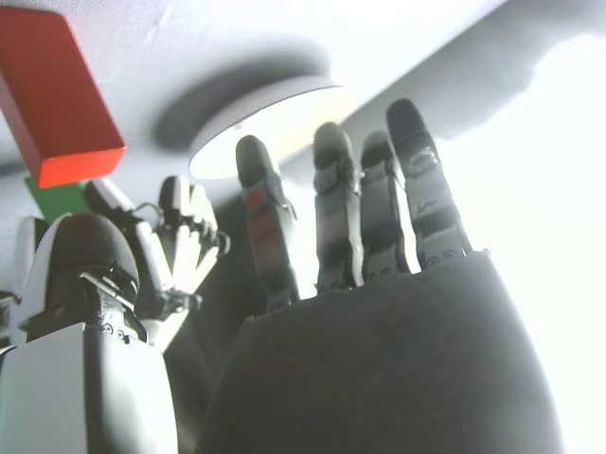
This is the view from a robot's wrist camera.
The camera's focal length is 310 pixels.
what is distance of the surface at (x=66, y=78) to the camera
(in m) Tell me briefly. The camera is 0.117 m from the surface at (x=66, y=78).
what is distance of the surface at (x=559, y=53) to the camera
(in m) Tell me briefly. The camera is 0.353 m from the surface at (x=559, y=53).
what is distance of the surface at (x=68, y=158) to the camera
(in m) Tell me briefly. The camera is 0.114 m from the surface at (x=68, y=158).
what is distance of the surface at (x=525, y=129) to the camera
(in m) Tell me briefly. The camera is 0.432 m from the surface at (x=525, y=129).
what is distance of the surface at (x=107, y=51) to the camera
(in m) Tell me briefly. The camera is 0.154 m from the surface at (x=107, y=51).
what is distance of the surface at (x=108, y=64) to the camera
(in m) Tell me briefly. The camera is 0.162 m from the surface at (x=108, y=64).
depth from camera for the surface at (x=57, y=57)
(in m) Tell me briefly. Roughly 0.117 m from the viewpoint.
